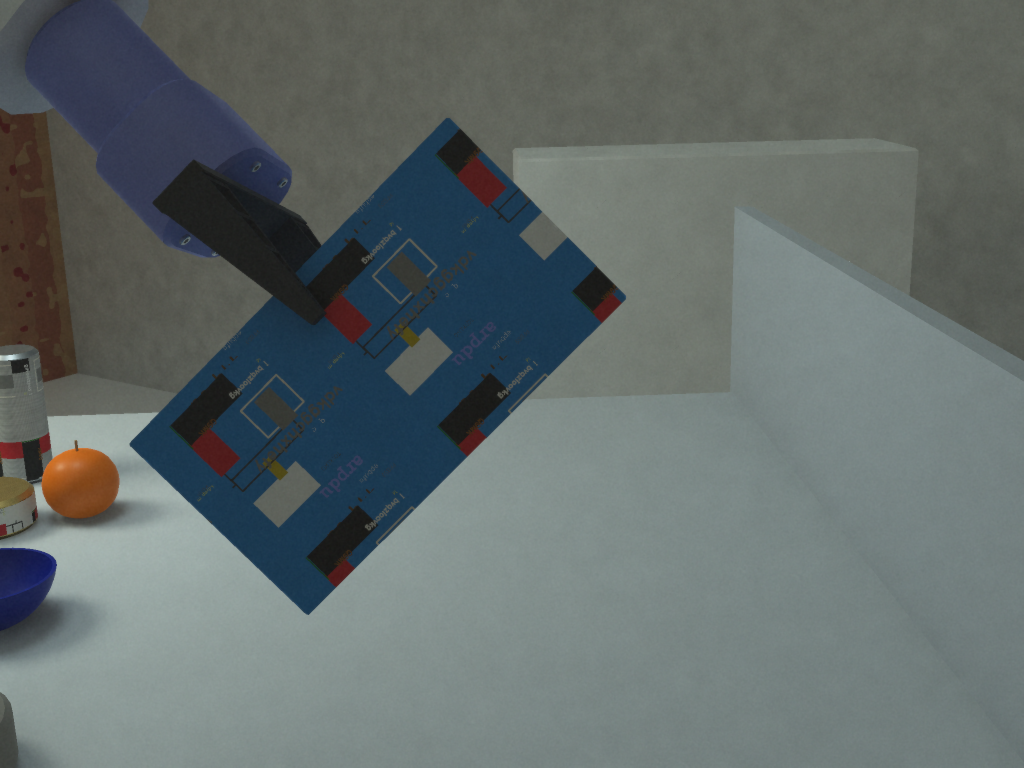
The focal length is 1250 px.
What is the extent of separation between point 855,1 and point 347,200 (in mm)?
1564

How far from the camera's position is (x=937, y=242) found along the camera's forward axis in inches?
105.62

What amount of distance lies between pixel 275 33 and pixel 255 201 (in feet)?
10.862

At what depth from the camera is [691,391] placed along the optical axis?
6.391 ft

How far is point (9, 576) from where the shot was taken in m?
0.992

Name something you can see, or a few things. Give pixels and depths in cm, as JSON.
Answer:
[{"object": "box", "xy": [379, 368], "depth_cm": 46.6}]

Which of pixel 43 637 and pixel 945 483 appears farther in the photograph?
pixel 43 637

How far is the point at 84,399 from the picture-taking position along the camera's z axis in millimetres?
4216

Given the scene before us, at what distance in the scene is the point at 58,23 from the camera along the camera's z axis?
49.2 centimetres

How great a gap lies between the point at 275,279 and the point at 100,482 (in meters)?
0.755

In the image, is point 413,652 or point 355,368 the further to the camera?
point 413,652

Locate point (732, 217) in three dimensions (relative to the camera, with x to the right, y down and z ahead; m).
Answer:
(0.331, -0.250, 1.877)

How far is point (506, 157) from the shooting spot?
326.4 centimetres

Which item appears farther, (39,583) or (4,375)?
(4,375)

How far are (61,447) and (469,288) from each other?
1025 mm

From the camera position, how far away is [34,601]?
0.932 m

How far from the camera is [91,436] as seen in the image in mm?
1400

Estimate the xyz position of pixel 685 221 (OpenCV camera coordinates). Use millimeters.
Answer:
(260, -244, 1876)
